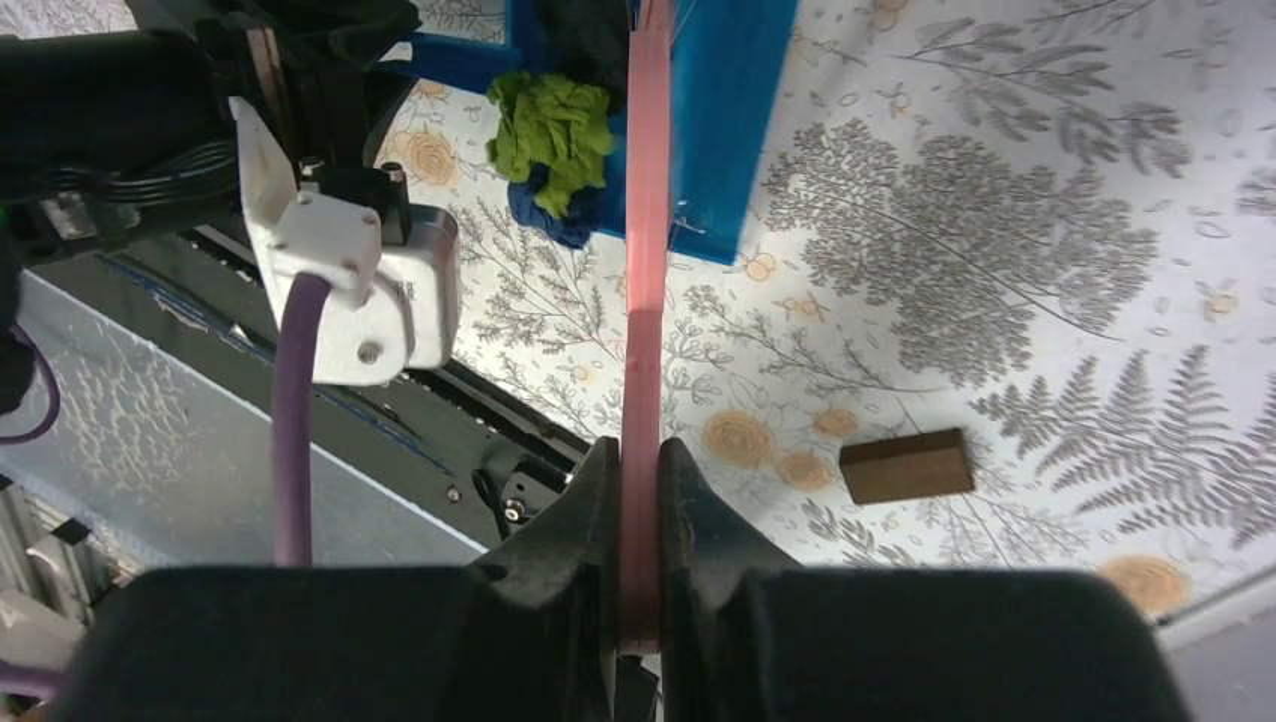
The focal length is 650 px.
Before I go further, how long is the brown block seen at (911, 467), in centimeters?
5.8 cm
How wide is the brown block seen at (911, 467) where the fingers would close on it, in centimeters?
3.1 cm
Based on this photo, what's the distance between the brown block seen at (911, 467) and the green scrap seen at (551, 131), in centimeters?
23.0 cm
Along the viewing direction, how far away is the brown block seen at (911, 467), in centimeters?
32.1 cm
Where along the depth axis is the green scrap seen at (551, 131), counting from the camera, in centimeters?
25.6 cm
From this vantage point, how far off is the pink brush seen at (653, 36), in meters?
0.131 m
